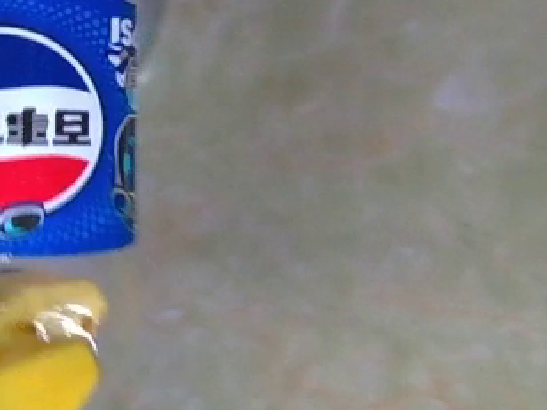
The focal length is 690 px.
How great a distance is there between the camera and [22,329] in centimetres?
21.2

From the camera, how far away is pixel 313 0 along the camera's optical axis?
389 millimetres

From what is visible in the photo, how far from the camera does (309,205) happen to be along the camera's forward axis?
352 millimetres

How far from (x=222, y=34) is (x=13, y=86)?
0.872 feet

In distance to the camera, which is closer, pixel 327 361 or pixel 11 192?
pixel 11 192

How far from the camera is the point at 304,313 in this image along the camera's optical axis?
337 mm

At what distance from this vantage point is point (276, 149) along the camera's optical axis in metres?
0.383

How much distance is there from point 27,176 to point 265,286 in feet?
0.596

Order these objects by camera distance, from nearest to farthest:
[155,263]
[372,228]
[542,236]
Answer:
[542,236]
[372,228]
[155,263]

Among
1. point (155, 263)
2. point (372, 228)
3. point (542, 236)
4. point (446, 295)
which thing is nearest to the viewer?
point (542, 236)

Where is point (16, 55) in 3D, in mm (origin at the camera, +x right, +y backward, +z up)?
(-70, -197, 41)

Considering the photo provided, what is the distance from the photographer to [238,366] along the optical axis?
364mm

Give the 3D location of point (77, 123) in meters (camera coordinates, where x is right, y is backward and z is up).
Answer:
(-0.056, -0.204, 0.023)

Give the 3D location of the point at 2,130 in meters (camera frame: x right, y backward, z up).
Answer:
(-0.075, -0.199, 0.021)

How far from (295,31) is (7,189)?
231 millimetres

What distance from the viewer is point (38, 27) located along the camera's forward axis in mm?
198

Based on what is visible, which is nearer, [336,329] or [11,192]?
[11,192]

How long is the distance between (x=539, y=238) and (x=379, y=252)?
7.8cm

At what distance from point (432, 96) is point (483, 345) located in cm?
11.4

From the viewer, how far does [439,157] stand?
298 mm

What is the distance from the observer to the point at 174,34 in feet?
1.622

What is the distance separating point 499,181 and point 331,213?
93 mm

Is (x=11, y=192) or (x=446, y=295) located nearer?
(x=11, y=192)
